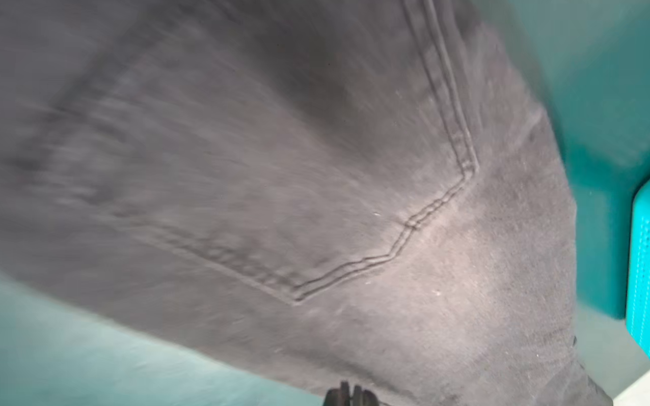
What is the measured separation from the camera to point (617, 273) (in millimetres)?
310

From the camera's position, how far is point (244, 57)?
0.376ft

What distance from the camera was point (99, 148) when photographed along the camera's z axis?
0.115 metres

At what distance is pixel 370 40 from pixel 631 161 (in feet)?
0.763

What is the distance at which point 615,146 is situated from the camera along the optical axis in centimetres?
21.4

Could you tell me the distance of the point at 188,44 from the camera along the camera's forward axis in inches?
4.28

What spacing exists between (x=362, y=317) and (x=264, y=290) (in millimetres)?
65

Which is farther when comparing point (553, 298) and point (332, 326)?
point (553, 298)

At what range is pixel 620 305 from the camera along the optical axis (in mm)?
355

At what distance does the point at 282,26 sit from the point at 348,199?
0.068 m

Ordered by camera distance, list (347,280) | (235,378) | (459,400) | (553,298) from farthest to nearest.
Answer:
(459,400) → (553,298) → (235,378) → (347,280)

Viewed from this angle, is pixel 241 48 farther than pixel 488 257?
No

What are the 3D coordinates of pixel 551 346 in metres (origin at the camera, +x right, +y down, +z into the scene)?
(0.224, 0.133, 0.311)

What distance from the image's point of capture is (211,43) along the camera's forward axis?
0.110 meters

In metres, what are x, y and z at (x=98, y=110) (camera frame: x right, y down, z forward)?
(-0.067, -0.026, 0.110)

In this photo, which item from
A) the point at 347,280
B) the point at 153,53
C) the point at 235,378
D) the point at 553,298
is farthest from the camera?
the point at 553,298

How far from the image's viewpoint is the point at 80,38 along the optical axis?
0.102 m

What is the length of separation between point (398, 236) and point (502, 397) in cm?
29.3

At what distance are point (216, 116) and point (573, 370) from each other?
1.646ft

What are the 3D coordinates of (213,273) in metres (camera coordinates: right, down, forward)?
(-0.047, 0.029, 0.151)

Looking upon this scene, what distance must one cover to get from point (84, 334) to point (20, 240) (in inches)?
2.10

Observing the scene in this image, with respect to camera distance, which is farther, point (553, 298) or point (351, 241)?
point (553, 298)

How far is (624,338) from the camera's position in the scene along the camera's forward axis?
42.4 cm
